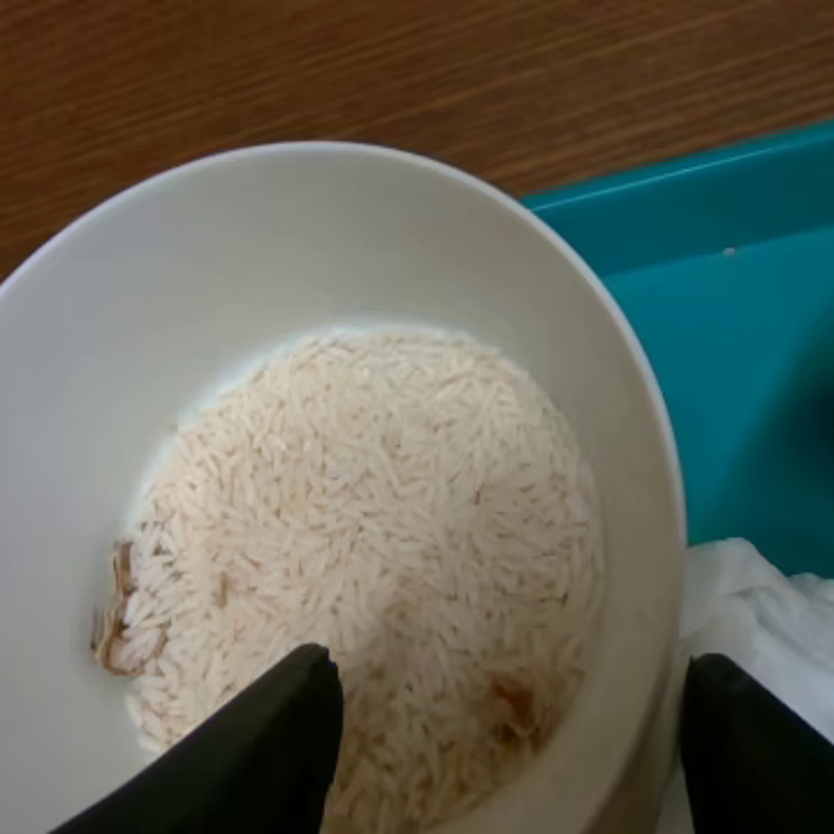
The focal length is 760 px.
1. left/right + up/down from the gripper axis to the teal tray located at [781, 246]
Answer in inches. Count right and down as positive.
[2.2, -1.4]
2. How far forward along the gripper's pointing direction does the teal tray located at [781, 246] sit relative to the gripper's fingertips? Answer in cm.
8.2
